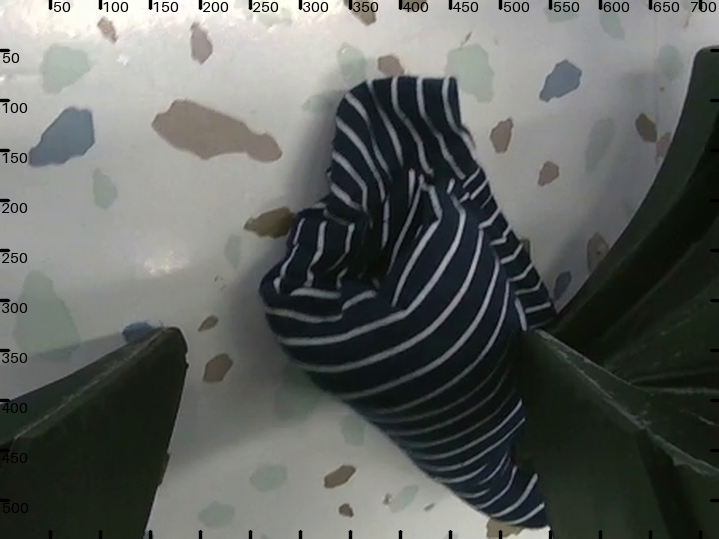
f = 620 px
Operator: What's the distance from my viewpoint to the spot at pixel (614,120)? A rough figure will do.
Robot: Approximately 21 cm
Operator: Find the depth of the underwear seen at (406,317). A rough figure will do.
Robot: Approximately 14 cm
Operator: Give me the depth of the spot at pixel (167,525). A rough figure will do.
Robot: Approximately 16 cm
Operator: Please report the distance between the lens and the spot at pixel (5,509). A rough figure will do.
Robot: Approximately 8 cm
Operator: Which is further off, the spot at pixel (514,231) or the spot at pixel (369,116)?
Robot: The spot at pixel (514,231)
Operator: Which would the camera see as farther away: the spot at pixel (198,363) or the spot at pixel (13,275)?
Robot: The spot at pixel (198,363)
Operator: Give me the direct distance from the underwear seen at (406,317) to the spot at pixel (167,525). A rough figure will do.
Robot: Approximately 8 cm
